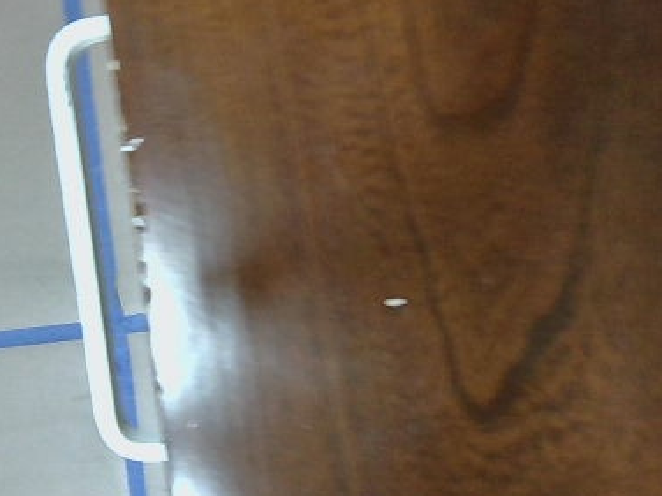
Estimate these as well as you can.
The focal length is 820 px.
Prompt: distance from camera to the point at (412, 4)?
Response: 24.1 cm

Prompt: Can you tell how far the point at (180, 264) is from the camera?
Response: 24.6 cm

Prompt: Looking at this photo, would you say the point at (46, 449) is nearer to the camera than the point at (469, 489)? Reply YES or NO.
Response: NO

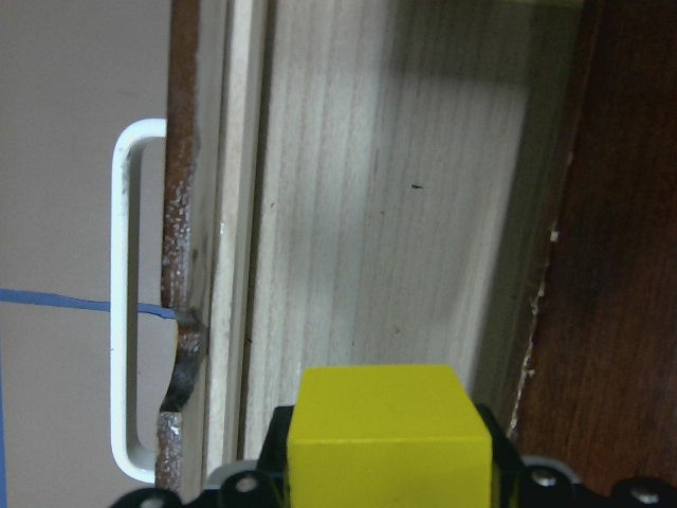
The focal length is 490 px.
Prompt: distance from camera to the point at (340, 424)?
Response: 12.6 cm

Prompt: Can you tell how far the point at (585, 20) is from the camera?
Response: 14.4 cm

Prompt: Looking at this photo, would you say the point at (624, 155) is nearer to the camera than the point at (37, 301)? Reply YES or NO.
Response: YES

